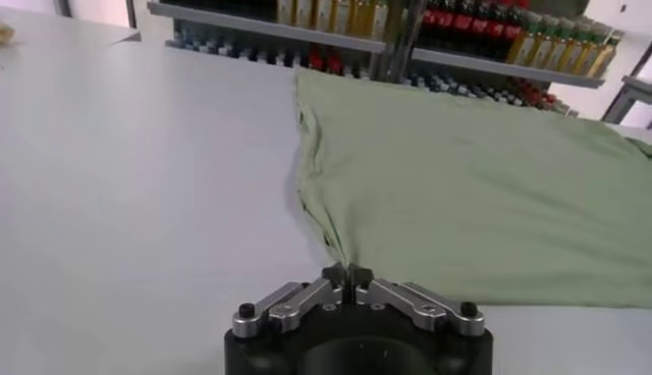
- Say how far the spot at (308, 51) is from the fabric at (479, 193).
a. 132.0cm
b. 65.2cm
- a
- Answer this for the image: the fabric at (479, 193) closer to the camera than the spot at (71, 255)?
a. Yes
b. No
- b
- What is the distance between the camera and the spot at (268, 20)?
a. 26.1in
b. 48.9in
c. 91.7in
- b
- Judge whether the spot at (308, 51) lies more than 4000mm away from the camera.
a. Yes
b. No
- b
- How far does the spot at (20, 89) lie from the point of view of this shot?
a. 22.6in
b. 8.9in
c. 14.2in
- c
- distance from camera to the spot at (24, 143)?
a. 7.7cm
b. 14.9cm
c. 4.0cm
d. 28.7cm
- d
